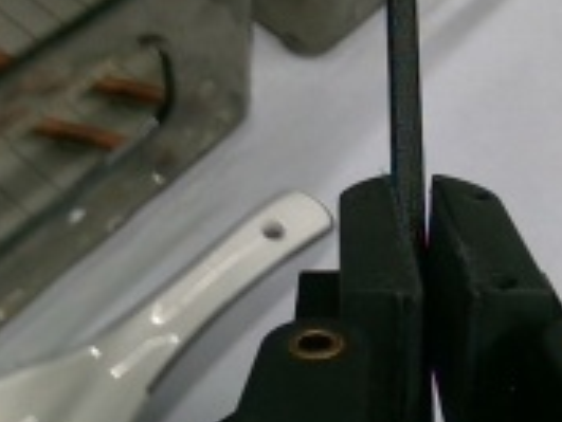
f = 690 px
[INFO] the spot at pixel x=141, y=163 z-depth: 0.179 m.
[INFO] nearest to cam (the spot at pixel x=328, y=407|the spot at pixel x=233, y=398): The spot at pixel x=328, y=407.
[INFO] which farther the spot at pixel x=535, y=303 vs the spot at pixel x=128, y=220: The spot at pixel x=128, y=220.
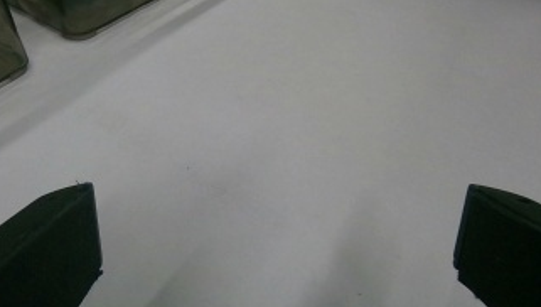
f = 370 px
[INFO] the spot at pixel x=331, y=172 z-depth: 0.165 m.
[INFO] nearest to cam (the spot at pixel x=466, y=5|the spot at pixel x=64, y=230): The spot at pixel x=64, y=230.
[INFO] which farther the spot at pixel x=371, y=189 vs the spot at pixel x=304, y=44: The spot at pixel x=304, y=44.
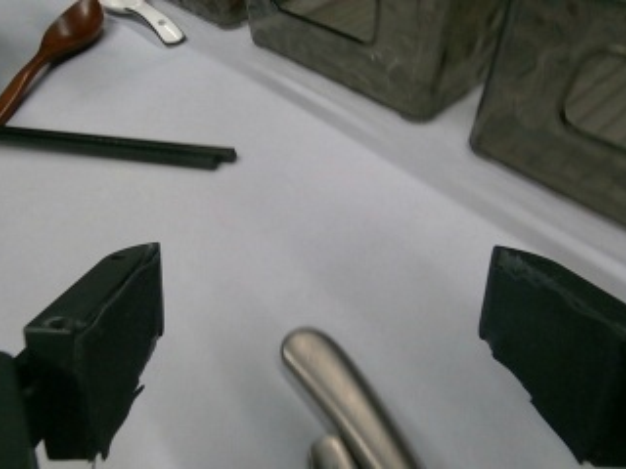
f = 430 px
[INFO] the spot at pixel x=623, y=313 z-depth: 0.069 m.
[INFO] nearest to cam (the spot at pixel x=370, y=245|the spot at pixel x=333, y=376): The spot at pixel x=333, y=376.
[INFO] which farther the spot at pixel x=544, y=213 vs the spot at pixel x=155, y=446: The spot at pixel x=544, y=213.
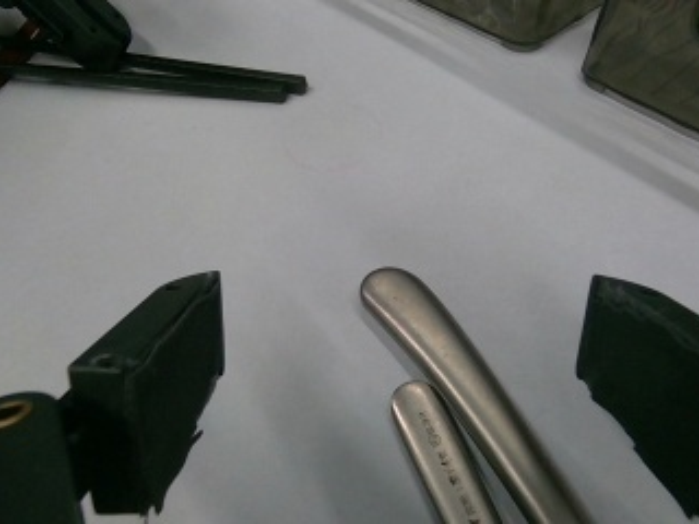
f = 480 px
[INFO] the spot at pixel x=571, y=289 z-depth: 0.136 m.
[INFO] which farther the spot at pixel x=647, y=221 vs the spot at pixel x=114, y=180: The spot at pixel x=114, y=180.
